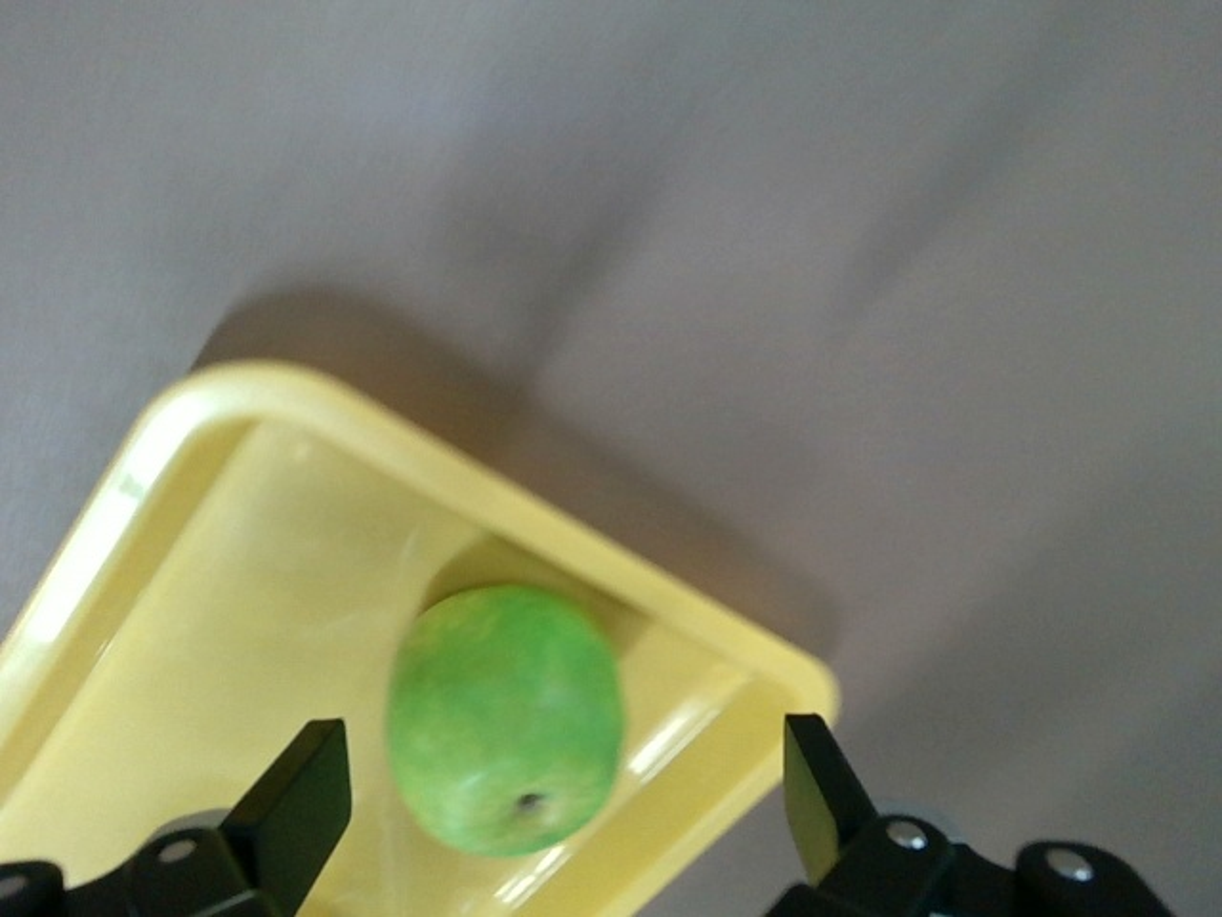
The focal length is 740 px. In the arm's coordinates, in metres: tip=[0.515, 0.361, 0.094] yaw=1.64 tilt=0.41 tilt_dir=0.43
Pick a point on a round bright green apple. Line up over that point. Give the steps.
Round bright green apple: at (506, 705)
Where the gripper would land: (541, 551)
Offset right in the image ≈ -0.015 m
Offset up in the image ≈ -0.036 m
Image right, in the arm's axes = (cos(yaw), sin(yaw)) = (cos(1.64), sin(1.64)) = (-0.069, 0.998)
Image up, in the arm's axes = (-sin(yaw), cos(yaw)) = (-0.998, -0.069)
Move = offset right · image right + offset up · image up = -0.015 · (-0.069, 0.998) + (-0.036) · (-0.998, -0.069) = (0.037, -0.012) m
New position = tip + move = (0.515, 0.361) + (0.037, -0.012) = (0.552, 0.349) m
Length of the move = √(0.037² + (-0.012)²) = 0.039 m
Lined up before moving (within 0.02 m)? 0.039 ≥ 0.02, so no
